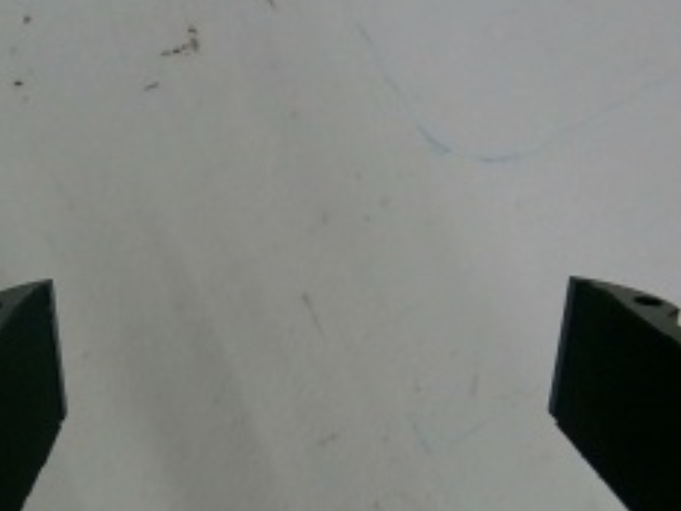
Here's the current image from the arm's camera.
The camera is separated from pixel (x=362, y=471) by 8 inches.
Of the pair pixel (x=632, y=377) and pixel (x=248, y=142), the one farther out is pixel (x=248, y=142).
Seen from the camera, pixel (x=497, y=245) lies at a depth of 9 inches.
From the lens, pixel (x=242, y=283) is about 8 inches away.
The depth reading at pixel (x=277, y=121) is 8 inches.
